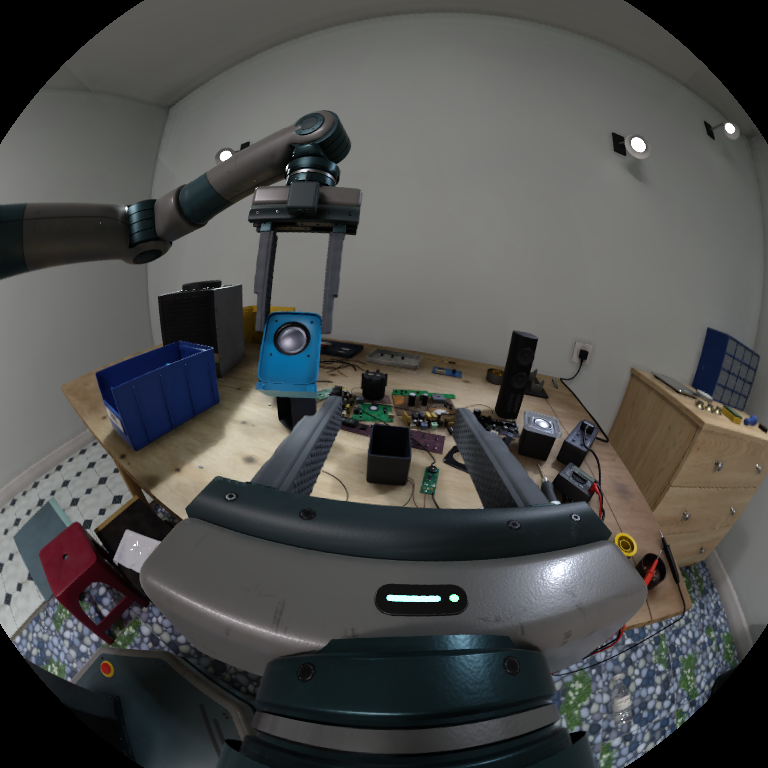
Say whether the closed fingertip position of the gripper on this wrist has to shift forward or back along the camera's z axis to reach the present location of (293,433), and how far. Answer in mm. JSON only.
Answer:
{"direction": "back", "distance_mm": 71}

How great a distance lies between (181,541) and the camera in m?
0.045

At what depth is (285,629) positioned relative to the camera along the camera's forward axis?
3.3 cm

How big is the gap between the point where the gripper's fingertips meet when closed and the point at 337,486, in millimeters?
201

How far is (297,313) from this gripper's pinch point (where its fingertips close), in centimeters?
17.8

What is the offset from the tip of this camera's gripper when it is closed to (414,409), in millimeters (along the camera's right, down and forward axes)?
(53, 29, 367)

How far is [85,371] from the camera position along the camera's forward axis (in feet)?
3.410

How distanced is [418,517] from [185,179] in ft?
6.789

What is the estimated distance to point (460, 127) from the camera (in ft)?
2.239

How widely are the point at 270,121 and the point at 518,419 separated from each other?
1655mm

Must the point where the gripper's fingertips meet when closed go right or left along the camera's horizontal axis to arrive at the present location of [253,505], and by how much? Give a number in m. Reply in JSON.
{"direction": "left", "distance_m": 0.048}

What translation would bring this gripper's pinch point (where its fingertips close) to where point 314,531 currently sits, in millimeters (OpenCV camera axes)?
(-29, 12, -146)

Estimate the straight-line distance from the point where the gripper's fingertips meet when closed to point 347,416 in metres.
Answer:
0.329

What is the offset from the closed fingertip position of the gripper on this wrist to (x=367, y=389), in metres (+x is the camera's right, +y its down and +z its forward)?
(-0.047, -0.013, 0.380)

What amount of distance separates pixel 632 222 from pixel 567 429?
916 mm

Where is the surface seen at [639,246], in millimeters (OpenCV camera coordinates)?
(1003, -540, 634)

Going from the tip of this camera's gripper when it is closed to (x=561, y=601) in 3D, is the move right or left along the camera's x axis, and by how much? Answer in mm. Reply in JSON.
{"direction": "right", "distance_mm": 28}

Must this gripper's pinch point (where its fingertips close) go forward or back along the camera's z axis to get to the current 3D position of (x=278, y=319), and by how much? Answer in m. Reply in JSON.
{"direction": "forward", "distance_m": 0.086}

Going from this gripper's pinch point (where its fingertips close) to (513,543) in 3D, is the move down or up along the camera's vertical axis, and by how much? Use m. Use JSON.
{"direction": "down", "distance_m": 0.017}

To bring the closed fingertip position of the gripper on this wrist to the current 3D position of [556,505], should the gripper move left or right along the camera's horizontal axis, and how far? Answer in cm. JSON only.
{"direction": "right", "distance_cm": 4.7}
